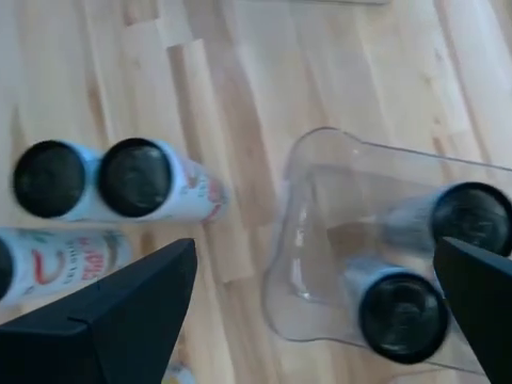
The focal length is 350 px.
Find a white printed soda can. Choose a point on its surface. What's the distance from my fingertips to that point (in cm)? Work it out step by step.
Where the fingertips would meet: at (320, 250), depth ≈ 10.9 cm
White printed soda can: at (6, 266), depth ≈ 23.1 cm
Ahead = object depth − fingertip depth = 23.1 − 10.9 = 12.2 cm
Right of the fingertips ≈ -20.0 cm
Down from the fingertips ≈ 3.2 cm
Straight-line distance = √(ahead² + right² + down²) = √(12.2² + (-20.0)² + 3.2²) = 23.6 cm
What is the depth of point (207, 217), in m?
0.338
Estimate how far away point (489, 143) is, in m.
0.367
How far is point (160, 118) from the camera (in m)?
0.396
